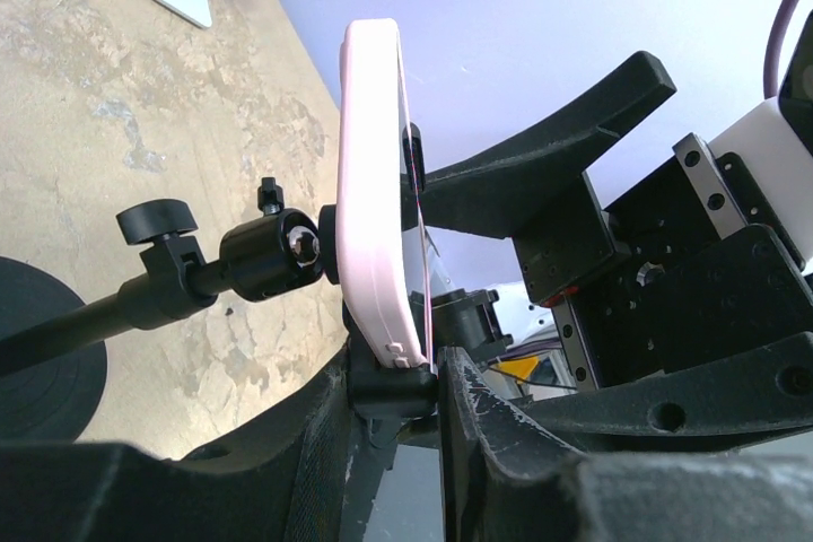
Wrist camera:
### What's the horizontal offset of the phone from the tool tip in this view?
left 0.001 m

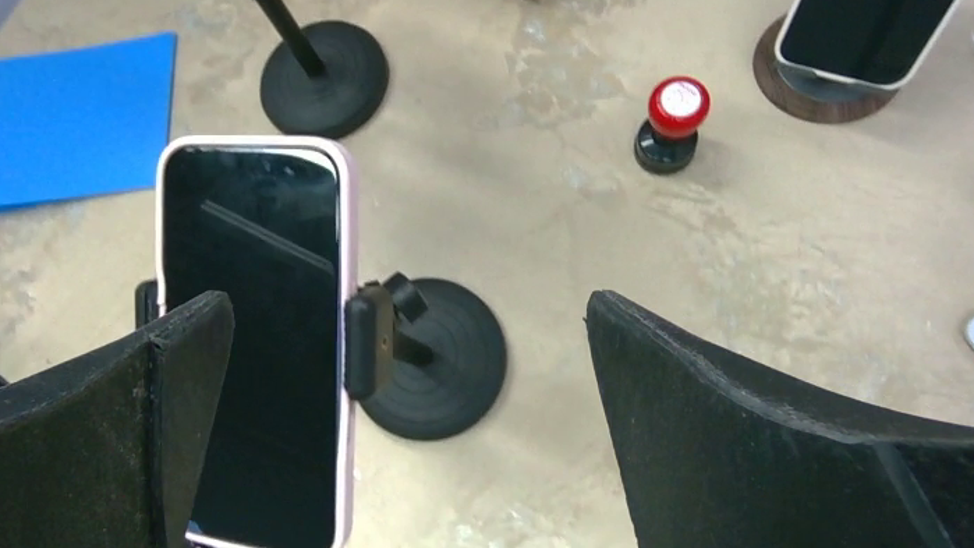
### What's the horizontal offset of the red-topped knob from the tool tip in this view?
right 0.162 m

